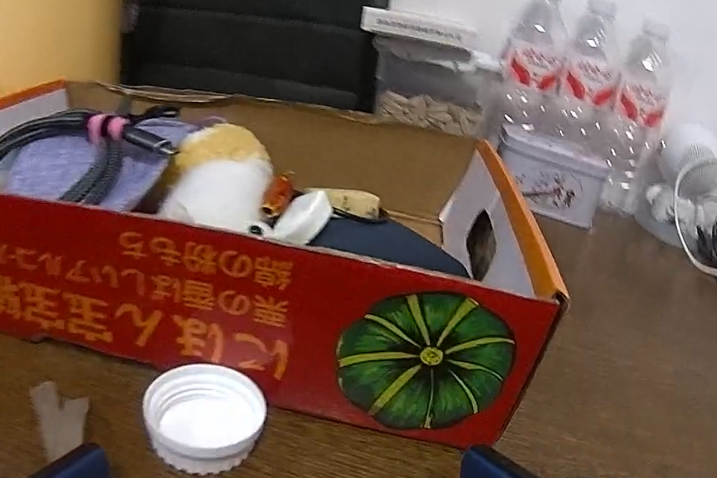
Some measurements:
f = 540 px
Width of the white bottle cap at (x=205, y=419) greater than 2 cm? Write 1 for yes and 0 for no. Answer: 1
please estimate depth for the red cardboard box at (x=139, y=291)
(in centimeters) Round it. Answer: 18 cm or so.
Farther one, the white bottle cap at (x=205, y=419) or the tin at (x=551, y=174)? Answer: I think the tin.
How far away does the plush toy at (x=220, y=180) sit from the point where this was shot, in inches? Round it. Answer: Its depth is about 10 in.
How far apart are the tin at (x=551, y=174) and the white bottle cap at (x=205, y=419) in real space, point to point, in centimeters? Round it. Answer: About 40 cm.
